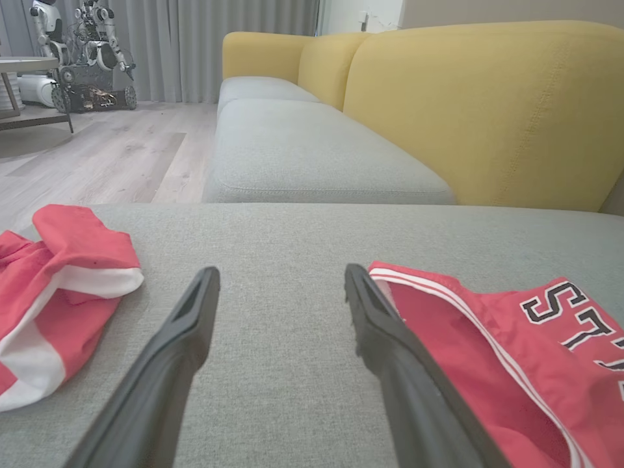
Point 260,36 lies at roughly 2.585 meters from the camera.
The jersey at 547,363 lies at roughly 0.203 meters from the camera.
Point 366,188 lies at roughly 0.677 meters from the camera.
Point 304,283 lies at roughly 0.303 meters from the camera.
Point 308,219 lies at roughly 0.433 meters from the camera.
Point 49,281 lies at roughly 0.180 meters from the camera.
